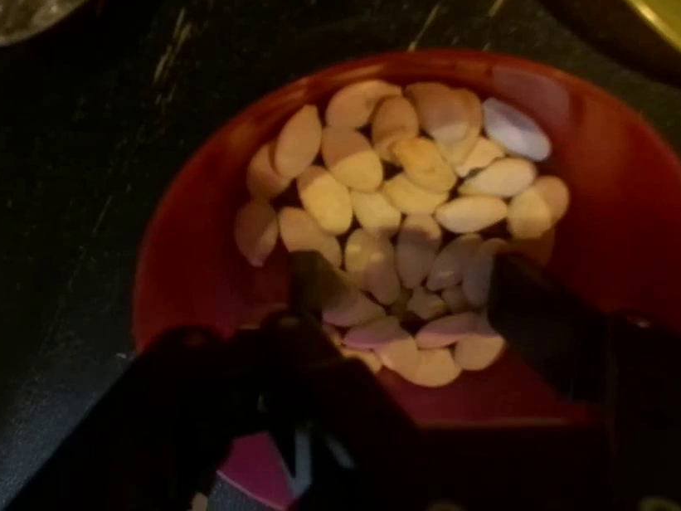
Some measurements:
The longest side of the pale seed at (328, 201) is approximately 1.9 centimeters.
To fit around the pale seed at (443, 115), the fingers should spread 1.1 centimeters.
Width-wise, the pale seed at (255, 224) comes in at 1.2 centimeters.
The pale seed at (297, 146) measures 1.1 centimeters across.
